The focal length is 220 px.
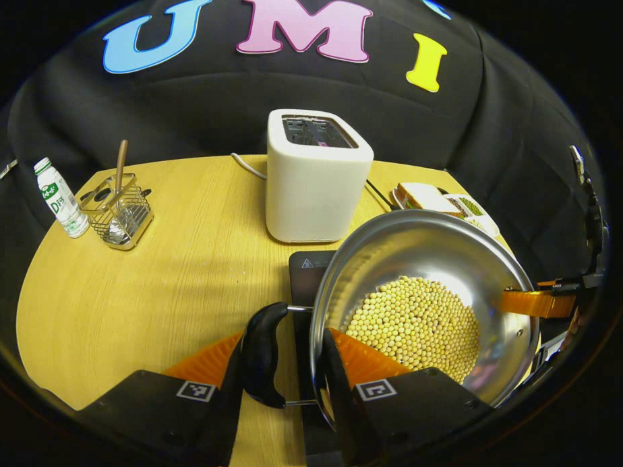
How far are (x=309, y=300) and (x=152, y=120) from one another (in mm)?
658

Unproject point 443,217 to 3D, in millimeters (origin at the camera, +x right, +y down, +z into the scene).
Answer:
(143, -20, 204)

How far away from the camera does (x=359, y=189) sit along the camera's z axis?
0.841 feet

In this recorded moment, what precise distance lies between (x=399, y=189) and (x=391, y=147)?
37.6 cm

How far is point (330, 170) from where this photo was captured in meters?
0.224

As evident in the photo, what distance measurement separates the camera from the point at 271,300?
0.258m

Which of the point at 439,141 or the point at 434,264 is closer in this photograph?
the point at 434,264

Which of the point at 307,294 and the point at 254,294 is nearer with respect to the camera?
the point at 307,294

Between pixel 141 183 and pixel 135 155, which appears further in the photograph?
pixel 135 155

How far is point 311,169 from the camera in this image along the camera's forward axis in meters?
0.220

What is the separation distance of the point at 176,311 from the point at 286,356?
0.151 meters

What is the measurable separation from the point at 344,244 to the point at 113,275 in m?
0.341

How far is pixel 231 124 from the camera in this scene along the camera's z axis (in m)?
0.516

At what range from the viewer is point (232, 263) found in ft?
0.944

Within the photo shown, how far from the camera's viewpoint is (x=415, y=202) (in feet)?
1.210

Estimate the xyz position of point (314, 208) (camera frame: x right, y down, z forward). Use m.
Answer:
(0.004, -0.035, 0.267)

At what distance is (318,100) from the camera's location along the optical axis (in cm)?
50.4

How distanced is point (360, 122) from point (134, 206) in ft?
2.113

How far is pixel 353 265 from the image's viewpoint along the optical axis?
6.93 inches

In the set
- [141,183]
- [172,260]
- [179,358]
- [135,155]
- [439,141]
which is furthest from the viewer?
[439,141]

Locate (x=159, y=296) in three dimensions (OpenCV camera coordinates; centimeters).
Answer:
(-20.1, 9.6, 22.9)

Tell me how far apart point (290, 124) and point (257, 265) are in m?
0.252

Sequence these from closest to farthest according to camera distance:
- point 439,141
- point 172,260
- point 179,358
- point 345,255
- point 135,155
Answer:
point 345,255, point 179,358, point 172,260, point 135,155, point 439,141
